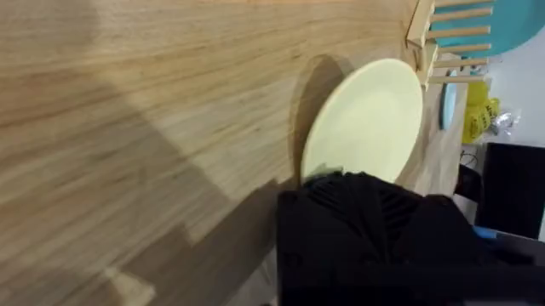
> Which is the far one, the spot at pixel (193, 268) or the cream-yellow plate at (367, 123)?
cream-yellow plate at (367, 123)
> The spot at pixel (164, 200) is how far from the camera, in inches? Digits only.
4.4
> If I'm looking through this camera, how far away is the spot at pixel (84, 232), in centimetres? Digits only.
9.2
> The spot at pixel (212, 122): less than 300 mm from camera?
yep
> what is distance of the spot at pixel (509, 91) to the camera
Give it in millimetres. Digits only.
2115
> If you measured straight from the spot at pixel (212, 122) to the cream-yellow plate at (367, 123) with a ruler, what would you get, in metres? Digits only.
0.109
